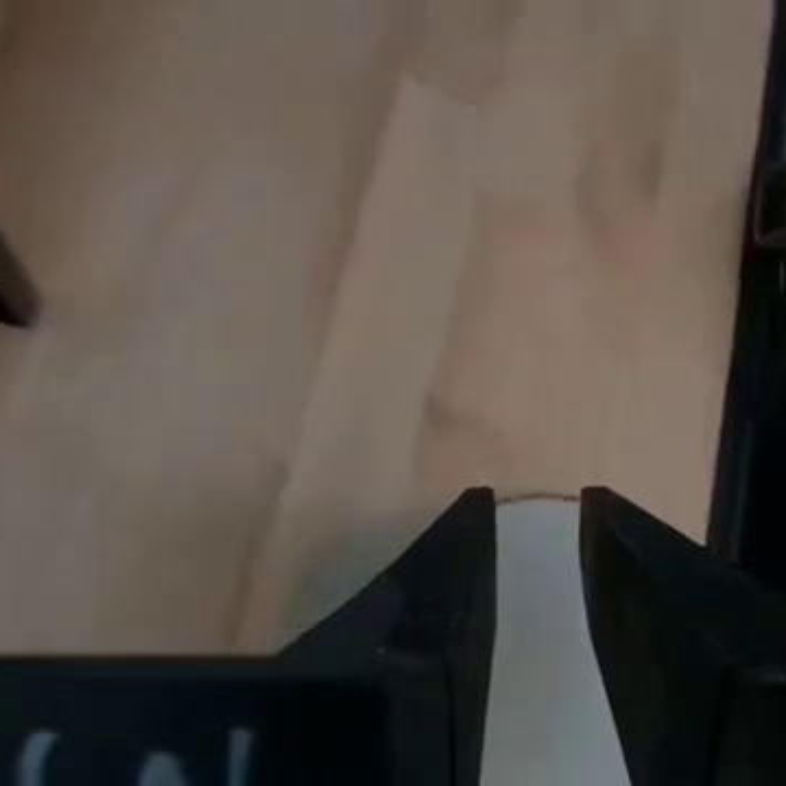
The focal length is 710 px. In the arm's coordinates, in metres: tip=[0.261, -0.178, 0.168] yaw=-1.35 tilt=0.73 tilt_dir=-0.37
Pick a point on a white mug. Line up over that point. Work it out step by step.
White mug: pixel (533, 590)
Going straight down, the gripper lands at: (304, 550)
Error right in the picture ~ 0.026 m
Error up in the picture ~ -0.012 m
Picture right, in the arm's axes = (cos(yaw), sin(yaw)) = (cos(-1.35), sin(-1.35)) = (0.219, -0.976)
Picture up, in the arm's axes = (-sin(yaw), cos(yaw)) = (0.976, 0.219)
Move = error right * picture right + error up * picture up = 0.026 * (0.219, -0.976) + (-0.012) * (0.976, 0.219) = (-0.006, -0.028) m
Target = tip + move = (0.261, -0.178) + (-0.006, -0.028) = (0.255, -0.206) m
Distance to move = sqrt((-0.006)**2 + (-0.028)**2) = 0.029 m
Lined up before moving (within 0.02 m)? 0.029 >= 0.02, so no
